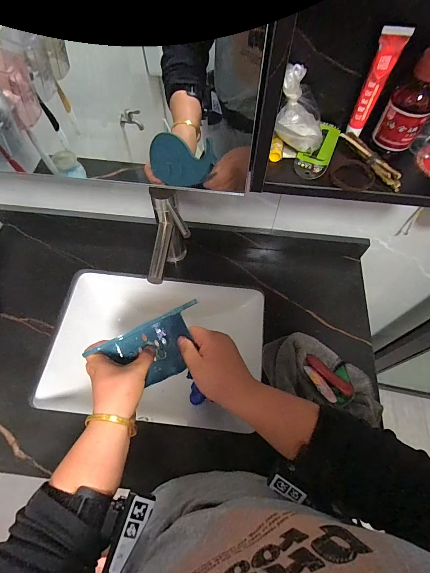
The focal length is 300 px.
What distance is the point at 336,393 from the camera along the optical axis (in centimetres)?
48.4

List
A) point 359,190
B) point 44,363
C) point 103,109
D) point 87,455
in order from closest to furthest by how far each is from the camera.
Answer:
point 87,455
point 359,190
point 44,363
point 103,109

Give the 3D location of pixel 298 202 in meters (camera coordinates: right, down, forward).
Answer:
(0.151, -0.153, 0.549)

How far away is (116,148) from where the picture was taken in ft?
4.035

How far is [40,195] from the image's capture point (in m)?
0.618

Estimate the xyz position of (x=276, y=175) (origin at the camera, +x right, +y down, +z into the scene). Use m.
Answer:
(0.074, -0.133, 0.362)

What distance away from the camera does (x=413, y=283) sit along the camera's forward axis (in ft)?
2.354

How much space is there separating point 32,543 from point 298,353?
1.320 ft

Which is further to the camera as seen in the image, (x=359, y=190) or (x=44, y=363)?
(x=44, y=363)

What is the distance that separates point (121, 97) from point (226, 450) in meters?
1.215

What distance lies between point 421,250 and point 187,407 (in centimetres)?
56.9

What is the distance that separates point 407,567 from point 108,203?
25.93 inches

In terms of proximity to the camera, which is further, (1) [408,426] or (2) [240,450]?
(1) [408,426]

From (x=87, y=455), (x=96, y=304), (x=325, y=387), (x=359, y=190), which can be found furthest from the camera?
(x=96, y=304)

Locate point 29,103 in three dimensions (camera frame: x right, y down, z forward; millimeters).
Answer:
(-332, -329, 544)

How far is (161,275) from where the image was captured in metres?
0.488

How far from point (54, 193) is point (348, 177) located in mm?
558

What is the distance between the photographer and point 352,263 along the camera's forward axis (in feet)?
2.039

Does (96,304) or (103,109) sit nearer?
(96,304)

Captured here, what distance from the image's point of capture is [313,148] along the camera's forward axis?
1.141 feet

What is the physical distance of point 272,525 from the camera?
232mm

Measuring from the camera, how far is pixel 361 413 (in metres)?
0.479

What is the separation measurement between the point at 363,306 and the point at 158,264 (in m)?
0.405
